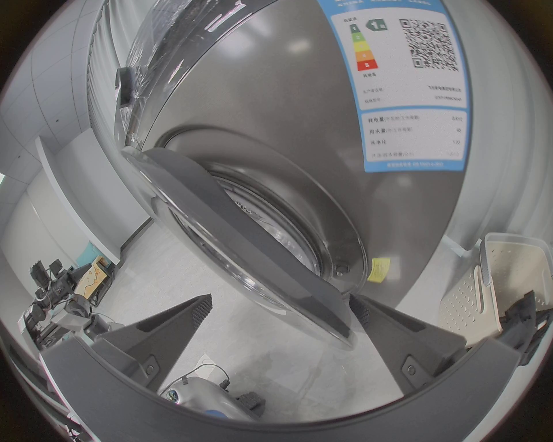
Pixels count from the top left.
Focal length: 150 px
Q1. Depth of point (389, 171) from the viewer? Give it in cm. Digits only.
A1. 7.7

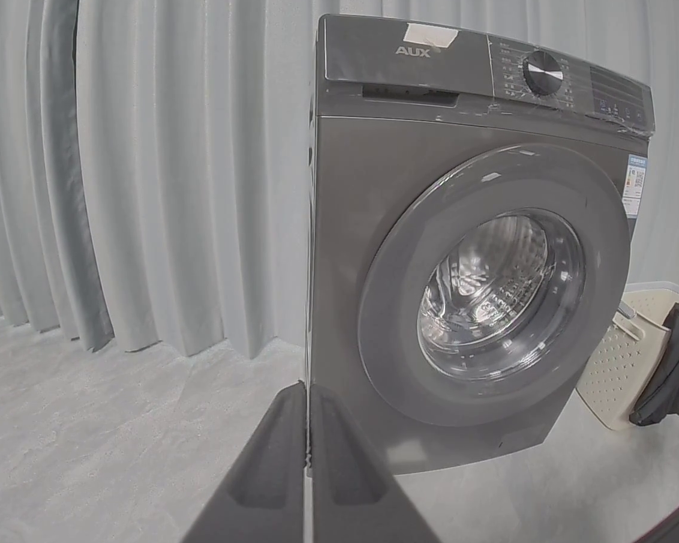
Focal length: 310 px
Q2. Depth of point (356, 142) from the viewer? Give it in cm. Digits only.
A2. 35.3

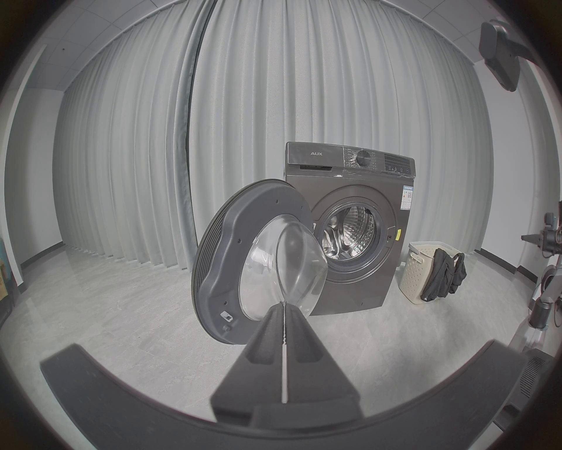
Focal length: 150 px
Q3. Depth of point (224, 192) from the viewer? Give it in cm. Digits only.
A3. 96.2

